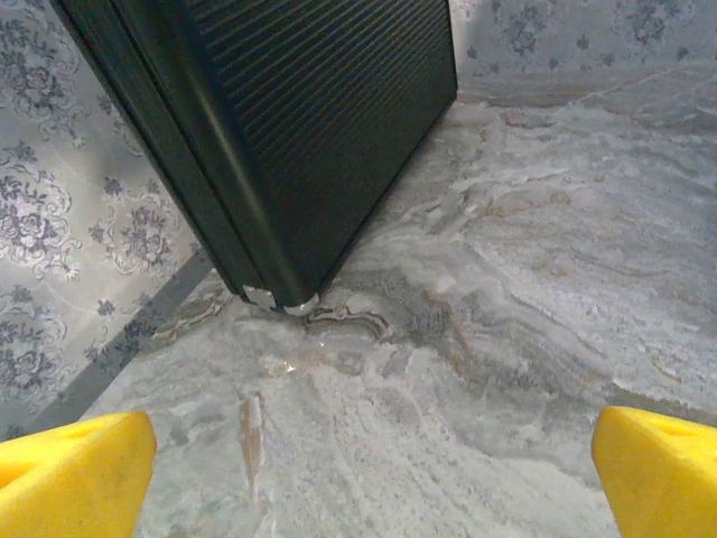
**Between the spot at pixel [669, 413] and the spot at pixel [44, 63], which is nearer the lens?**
spot at pixel [669, 413]

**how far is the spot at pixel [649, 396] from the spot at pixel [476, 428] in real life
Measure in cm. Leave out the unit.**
7.7

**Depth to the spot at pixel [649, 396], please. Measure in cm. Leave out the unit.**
19.2

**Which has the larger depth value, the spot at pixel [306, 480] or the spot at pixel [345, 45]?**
spot at pixel [345, 45]

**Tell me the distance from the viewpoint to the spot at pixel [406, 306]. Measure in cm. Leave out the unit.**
26.5

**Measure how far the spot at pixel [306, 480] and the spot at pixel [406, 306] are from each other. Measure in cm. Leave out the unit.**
11.1

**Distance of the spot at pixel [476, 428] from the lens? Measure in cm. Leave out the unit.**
20.0

